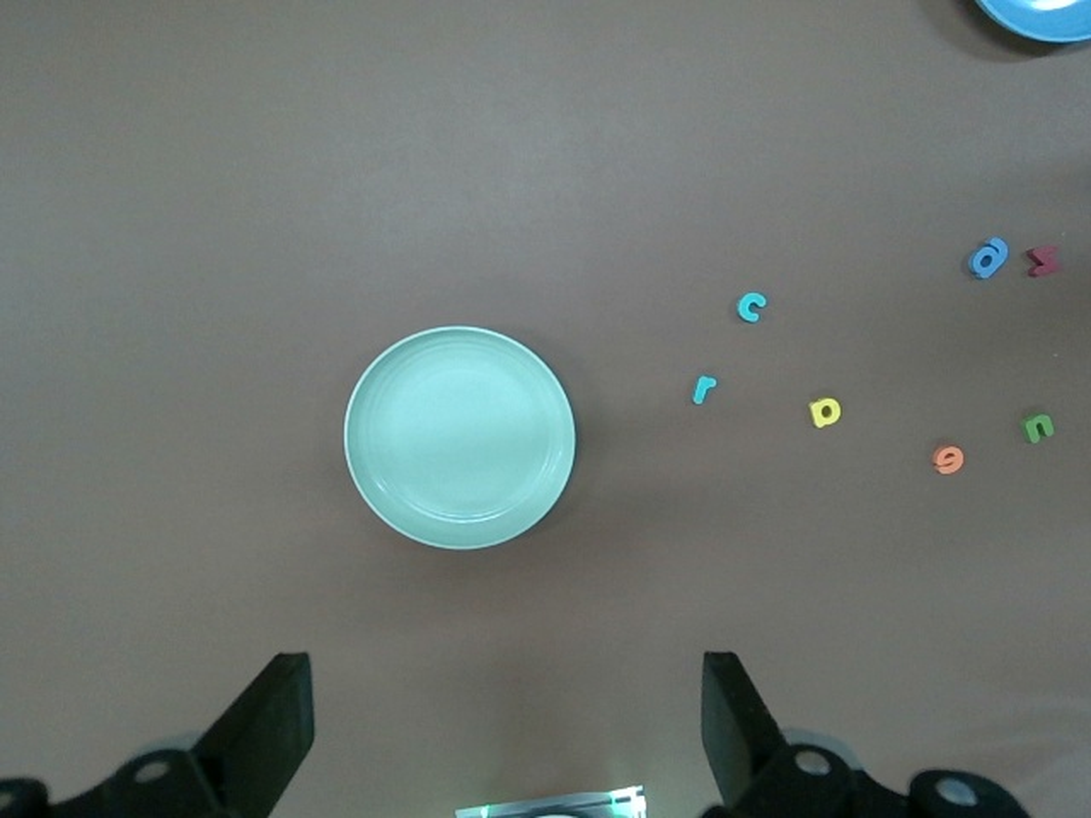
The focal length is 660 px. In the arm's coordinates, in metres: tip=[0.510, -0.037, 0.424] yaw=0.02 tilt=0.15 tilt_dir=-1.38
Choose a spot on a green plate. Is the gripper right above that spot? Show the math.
Green plate: pixel (461, 426)
Spot straight below the gripper: (525, 374)
Offset right in the picture ≈ -0.059 m
Offset up in the picture ≈ -0.046 m
Picture right, in the arm's axes = (cos(yaw), sin(yaw)) = (cos(0.02), sin(0.02)) = (1.000, 0.020)
Picture up, in the arm's axes = (-sin(yaw), cos(yaw)) = (-0.020, 1.000)
Move = offset right × picture right + offset up × picture up = -0.059 × (1.000, 0.020) + (-0.046) × (-0.020, 1.000) = (-0.058, -0.047) m
New position = tip + move = (0.510, -0.037) + (-0.058, -0.047) = (0.452, -0.084) m
Length of the move = √((-0.058)² + (-0.047)²) = 0.075 m
Lined up (within 0.02 m)? 0.075 ≥ 0.02, so no
